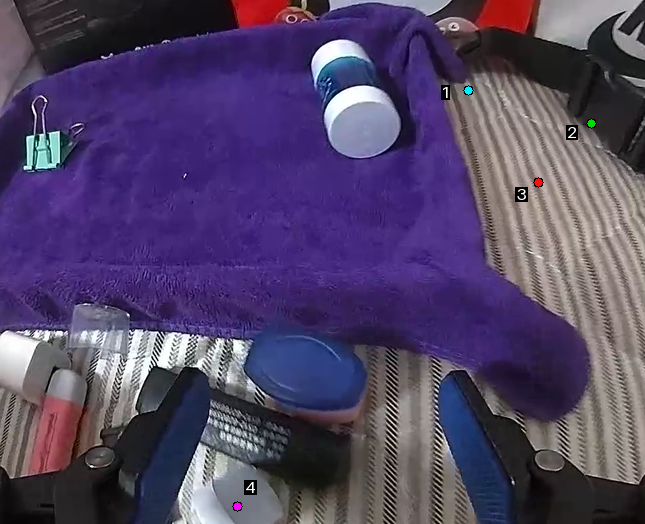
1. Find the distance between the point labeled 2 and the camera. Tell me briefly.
Maybe 213 mm.
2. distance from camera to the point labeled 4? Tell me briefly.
Somewhere near 107 mm.
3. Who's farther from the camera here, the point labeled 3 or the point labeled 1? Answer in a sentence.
The point labeled 1 is more distant.
